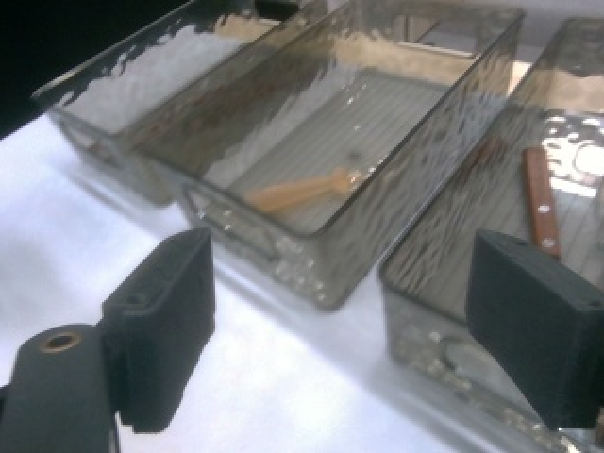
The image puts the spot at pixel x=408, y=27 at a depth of 38.2 centimeters.
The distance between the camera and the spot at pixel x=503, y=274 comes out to 8.6 centimeters.
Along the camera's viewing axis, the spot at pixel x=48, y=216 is 37.5 centimeters out.
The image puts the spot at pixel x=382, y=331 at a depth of 24.3 centimeters.
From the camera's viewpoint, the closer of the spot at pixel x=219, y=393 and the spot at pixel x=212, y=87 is the spot at pixel x=219, y=393.
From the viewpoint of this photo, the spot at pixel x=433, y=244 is 22.2 centimeters away.
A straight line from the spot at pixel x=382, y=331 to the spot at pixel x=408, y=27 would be 28.9 centimeters long.
